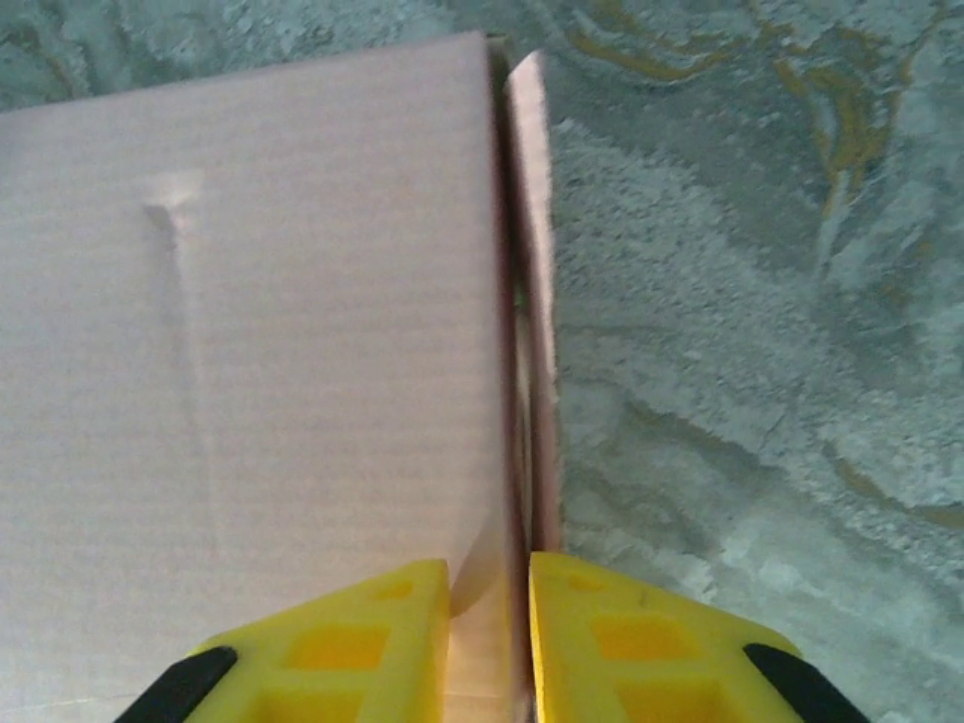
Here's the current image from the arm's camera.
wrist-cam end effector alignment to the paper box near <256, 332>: 4.3 centimetres to the left, 3.1 centimetres up
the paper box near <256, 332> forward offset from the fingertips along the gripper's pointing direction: 3.1 centimetres
